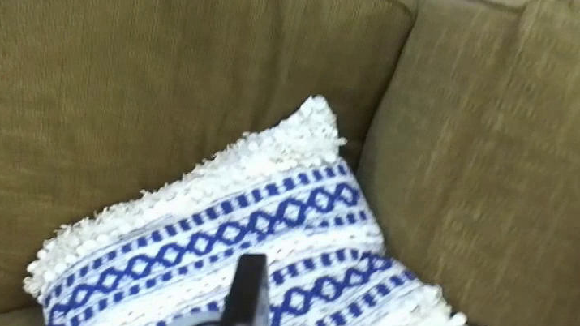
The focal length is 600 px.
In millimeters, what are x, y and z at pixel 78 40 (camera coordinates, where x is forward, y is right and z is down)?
(757, -260, -149)

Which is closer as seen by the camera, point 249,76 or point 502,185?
point 502,185

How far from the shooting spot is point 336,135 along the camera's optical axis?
82.6cm

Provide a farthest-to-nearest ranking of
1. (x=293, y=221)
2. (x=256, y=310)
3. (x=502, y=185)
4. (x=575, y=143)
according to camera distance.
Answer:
(x=293, y=221) → (x=502, y=185) → (x=575, y=143) → (x=256, y=310)

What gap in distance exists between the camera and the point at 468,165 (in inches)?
26.03

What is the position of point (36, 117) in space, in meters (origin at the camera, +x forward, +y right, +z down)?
(0.783, -0.324, -0.057)

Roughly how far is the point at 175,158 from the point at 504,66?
1.440 ft

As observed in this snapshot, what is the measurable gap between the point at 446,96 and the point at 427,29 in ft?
0.363

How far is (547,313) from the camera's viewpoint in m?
0.647

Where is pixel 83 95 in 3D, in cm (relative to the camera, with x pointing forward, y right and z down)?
(78.0, -26.2, -8.5)

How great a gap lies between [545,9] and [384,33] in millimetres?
226

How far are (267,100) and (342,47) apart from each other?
0.121m

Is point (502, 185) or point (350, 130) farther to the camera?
point (350, 130)

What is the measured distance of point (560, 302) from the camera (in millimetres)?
642

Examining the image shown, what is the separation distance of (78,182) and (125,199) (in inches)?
2.54

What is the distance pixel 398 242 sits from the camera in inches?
29.37

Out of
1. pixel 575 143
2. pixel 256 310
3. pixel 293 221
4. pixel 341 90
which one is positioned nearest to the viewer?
pixel 256 310

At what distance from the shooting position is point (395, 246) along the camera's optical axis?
0.752 m

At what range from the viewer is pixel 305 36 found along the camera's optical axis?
2.558ft

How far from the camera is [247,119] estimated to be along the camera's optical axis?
2.667ft

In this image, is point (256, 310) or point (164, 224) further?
point (164, 224)

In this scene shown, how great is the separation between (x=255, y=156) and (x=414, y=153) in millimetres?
207

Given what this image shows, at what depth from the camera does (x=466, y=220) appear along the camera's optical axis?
2.194 feet
